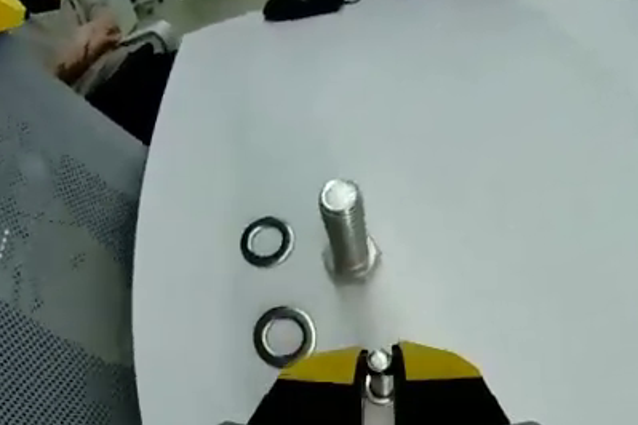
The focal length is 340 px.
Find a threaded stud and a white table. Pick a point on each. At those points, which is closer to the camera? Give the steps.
Threaded stud: pixel (344, 230), depth ≈ 15.5 cm
White table: pixel (600, 135), depth ≈ 26.1 cm
Depths: 15.5 < 26.1
Answer: threaded stud
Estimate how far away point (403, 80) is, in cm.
30.8
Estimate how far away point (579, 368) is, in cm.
15.1
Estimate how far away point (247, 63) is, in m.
0.349
